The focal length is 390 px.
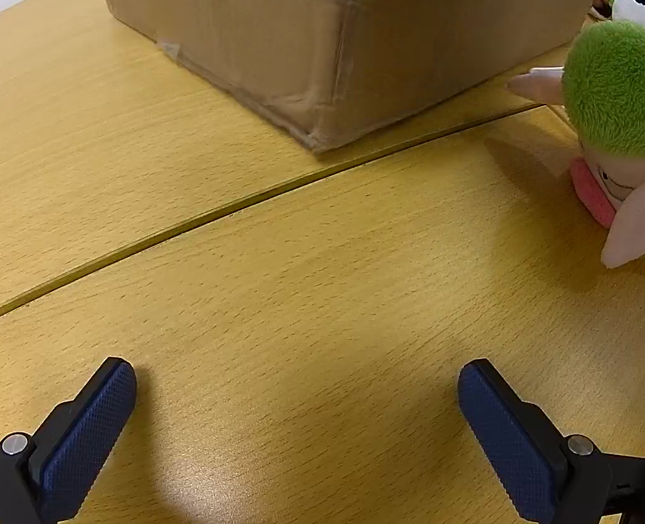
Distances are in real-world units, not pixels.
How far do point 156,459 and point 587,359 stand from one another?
15.1cm

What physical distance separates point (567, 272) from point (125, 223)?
0.18 metres

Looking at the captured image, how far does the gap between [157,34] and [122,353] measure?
0.706 feet

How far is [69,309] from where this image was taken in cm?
11.5

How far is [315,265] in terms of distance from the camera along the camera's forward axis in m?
0.13

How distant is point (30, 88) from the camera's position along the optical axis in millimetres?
205

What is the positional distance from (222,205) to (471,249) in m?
0.10

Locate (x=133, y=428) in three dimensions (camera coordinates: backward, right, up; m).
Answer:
(-0.096, -0.055, -0.050)

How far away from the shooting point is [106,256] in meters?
0.13

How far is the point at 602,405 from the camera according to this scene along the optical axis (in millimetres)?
106

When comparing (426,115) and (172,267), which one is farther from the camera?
(426,115)

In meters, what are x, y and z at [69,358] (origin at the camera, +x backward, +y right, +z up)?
(-0.105, -0.084, -0.033)

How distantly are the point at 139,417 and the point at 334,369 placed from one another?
61mm

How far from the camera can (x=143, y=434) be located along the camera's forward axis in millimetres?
96

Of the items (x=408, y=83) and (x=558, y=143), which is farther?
(x=558, y=143)

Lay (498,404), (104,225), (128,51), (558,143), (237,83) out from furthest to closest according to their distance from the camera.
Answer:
(128,51) > (558,143) > (237,83) > (104,225) > (498,404)

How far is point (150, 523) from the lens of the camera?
0.265 ft

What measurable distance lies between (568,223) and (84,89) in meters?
0.29

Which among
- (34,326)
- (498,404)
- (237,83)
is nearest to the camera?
(498,404)

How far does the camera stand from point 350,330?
121mm

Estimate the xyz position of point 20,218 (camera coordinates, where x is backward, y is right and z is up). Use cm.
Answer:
(-13.5, -13.8, 1.9)

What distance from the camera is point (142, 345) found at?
4.40 inches

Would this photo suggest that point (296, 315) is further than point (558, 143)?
No
